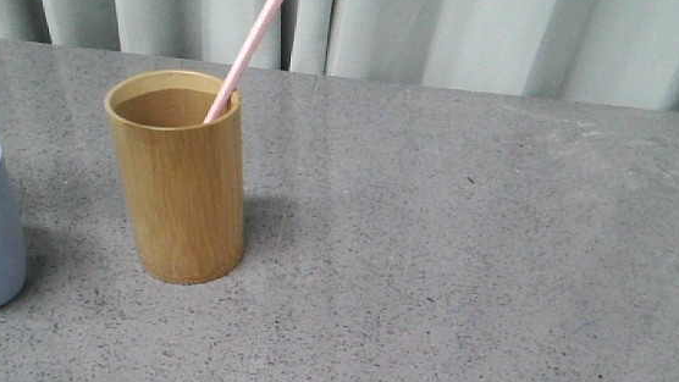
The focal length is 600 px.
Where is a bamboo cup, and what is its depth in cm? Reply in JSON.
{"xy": [178, 162], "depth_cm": 36.5}
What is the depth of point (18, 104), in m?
0.604
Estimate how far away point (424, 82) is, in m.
0.751
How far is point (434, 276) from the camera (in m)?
0.468
